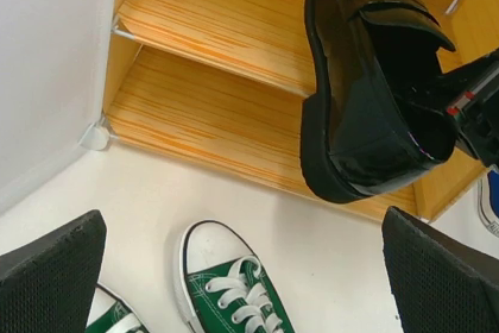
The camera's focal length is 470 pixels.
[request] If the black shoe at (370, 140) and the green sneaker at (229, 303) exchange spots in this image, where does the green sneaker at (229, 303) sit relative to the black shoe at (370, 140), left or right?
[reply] Right
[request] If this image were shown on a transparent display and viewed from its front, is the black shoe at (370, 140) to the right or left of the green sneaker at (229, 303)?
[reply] Right
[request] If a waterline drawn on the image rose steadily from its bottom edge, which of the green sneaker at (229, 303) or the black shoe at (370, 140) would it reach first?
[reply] The green sneaker
